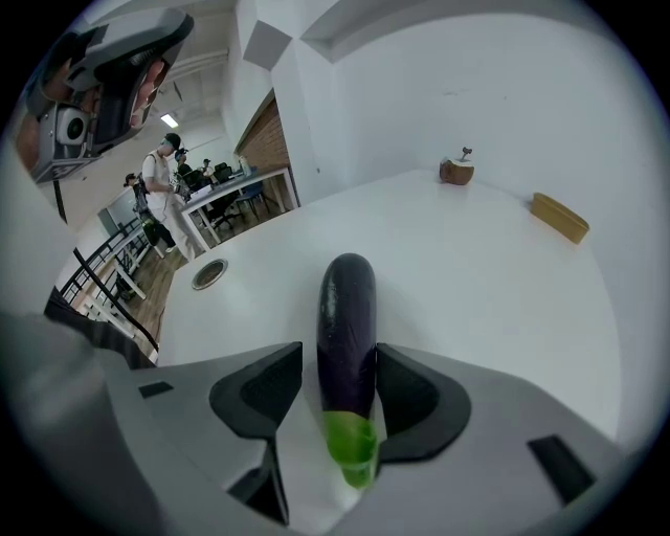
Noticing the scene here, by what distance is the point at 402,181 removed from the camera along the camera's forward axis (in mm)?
412

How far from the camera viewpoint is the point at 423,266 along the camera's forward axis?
0.164 metres

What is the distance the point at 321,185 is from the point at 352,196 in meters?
0.639

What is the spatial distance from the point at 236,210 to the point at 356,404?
3674mm

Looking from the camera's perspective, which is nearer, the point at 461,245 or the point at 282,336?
the point at 282,336

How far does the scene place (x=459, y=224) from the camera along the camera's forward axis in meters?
0.218

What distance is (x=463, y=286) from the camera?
136 millimetres

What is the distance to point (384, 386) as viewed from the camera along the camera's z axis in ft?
0.263

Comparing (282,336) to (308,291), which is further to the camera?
(308,291)

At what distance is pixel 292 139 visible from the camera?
2.848 feet

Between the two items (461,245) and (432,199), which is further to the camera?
(432,199)

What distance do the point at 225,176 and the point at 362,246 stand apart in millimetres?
4910

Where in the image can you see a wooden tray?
(557,217)

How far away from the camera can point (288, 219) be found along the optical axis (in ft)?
1.009

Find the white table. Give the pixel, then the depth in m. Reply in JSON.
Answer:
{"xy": [482, 284], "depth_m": 0.132}

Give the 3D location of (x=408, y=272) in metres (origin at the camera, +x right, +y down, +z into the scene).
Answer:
(0.076, 0.008, 0.161)

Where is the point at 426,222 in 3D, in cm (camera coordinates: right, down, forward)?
(14.4, -6.9, 23.3)

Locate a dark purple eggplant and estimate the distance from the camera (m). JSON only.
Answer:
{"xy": [348, 305], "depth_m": 0.106}

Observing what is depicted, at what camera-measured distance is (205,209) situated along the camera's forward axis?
215.3cm

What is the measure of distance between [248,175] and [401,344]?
2.120m
